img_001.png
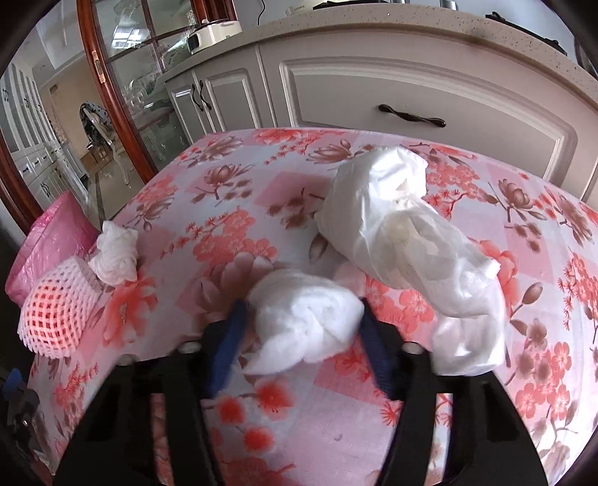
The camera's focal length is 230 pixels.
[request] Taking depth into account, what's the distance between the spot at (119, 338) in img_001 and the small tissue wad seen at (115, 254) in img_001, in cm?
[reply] 7.1 centimeters
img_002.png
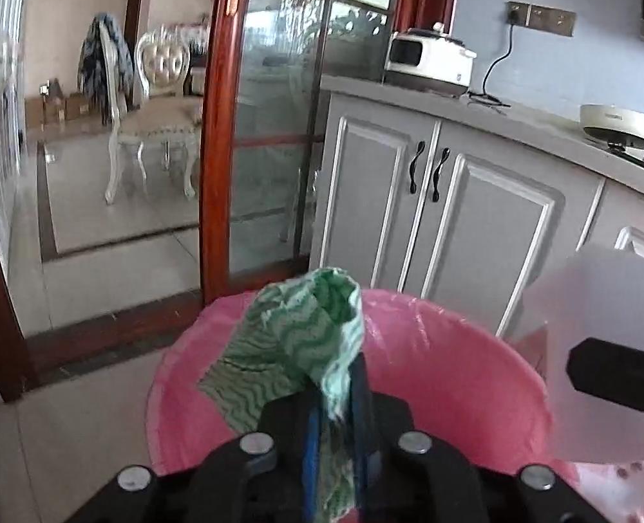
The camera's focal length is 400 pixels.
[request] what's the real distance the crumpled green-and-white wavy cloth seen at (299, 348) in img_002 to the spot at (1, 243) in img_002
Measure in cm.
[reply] 176.2 centimeters
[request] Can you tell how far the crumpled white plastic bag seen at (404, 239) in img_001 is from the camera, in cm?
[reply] 9.0 centimeters
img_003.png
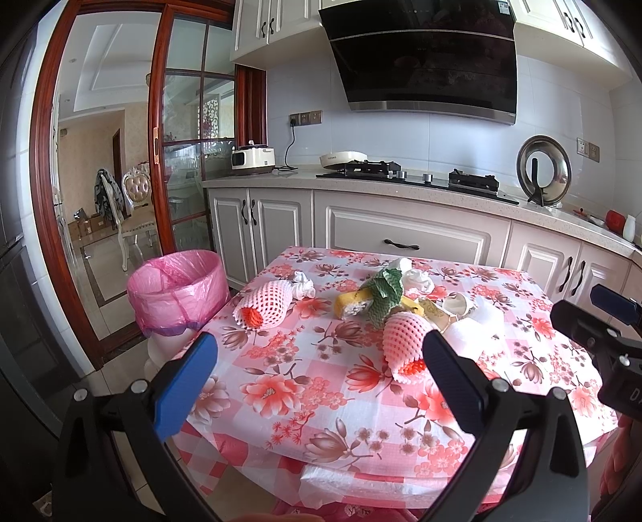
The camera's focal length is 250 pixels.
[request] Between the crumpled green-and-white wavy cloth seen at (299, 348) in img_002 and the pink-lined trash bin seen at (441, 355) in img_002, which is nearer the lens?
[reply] The crumpled green-and-white wavy cloth
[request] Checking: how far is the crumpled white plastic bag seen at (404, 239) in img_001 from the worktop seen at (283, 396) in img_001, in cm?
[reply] 9.8 centimeters
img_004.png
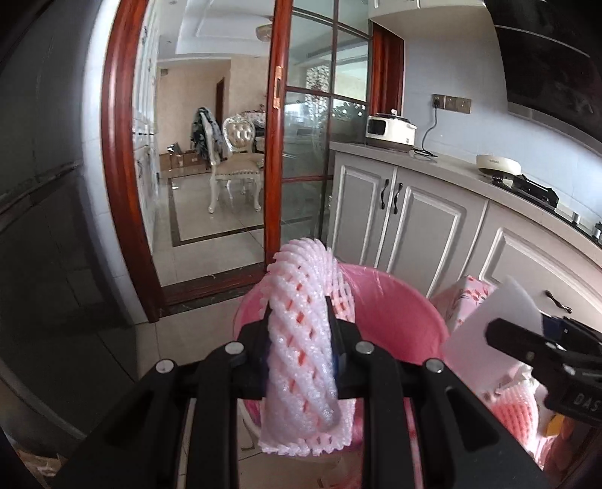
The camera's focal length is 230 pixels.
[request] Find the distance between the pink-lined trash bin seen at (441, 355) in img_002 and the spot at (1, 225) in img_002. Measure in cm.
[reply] 184.0 centimeters
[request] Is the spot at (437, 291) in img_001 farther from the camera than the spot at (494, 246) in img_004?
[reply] No
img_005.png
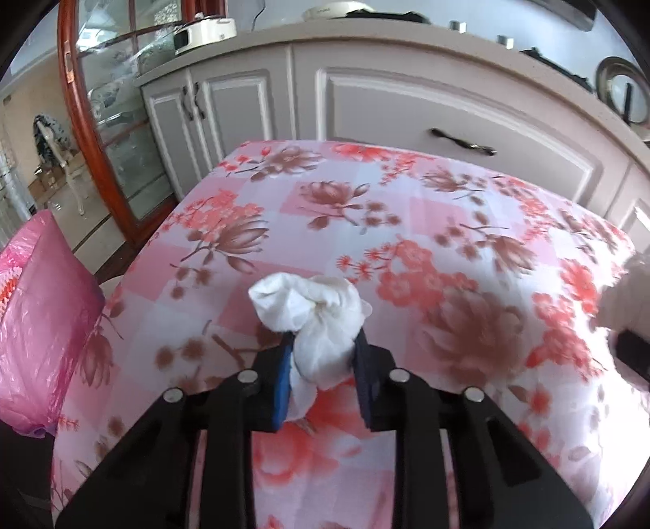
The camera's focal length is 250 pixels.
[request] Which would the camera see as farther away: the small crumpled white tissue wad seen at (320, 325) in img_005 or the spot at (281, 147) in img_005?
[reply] The spot at (281, 147) in img_005
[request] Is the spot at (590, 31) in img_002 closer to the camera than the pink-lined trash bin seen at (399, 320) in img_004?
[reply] No
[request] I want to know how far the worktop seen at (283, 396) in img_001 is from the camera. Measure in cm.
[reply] 10.3 centimeters
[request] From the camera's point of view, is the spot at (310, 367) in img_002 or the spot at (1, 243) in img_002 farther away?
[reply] The spot at (1, 243) in img_002
